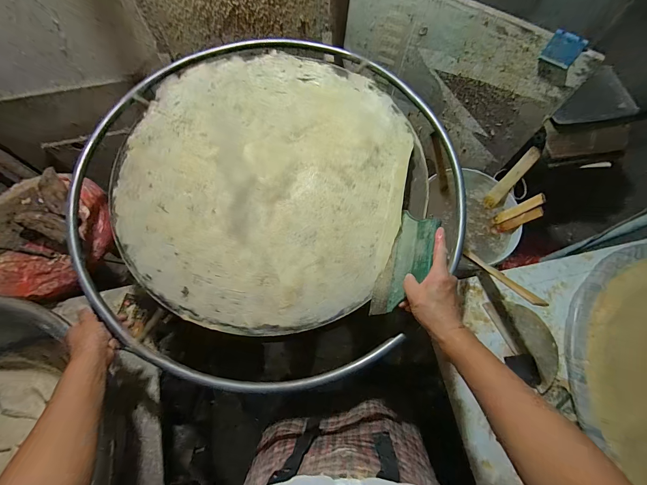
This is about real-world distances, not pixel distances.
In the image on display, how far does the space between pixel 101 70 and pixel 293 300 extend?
0.91 meters

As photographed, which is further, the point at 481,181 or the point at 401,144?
the point at 481,181

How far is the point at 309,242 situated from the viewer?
556 millimetres

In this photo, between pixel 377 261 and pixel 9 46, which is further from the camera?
pixel 9 46

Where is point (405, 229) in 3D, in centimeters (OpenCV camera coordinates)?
(14.8, -2.4, 52.4)

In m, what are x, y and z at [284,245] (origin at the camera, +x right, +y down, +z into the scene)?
(-0.075, 0.006, 0.553)

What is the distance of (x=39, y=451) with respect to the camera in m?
0.32

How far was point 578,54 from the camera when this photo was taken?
2.069 feet

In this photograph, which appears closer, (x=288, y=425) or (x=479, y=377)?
(x=479, y=377)

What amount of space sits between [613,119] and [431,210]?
87.0 centimetres

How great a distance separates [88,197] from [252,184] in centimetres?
49.0

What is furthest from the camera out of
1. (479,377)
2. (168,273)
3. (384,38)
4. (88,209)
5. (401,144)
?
(384,38)

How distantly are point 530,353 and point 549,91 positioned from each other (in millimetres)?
626

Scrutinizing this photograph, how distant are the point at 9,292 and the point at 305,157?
0.75 metres

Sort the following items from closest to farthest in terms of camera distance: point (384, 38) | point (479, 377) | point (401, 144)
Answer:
1. point (479, 377)
2. point (401, 144)
3. point (384, 38)

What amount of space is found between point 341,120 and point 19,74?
0.94 meters

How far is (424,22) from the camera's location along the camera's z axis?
736 millimetres

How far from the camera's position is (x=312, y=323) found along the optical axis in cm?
51.0

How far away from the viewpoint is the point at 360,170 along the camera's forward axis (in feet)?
2.02

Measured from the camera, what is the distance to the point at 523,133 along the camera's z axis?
800 mm

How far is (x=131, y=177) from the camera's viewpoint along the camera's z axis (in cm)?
59.6

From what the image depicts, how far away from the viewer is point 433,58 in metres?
0.79

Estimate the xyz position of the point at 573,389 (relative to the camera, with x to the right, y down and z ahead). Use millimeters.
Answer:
(543, 321, 628)
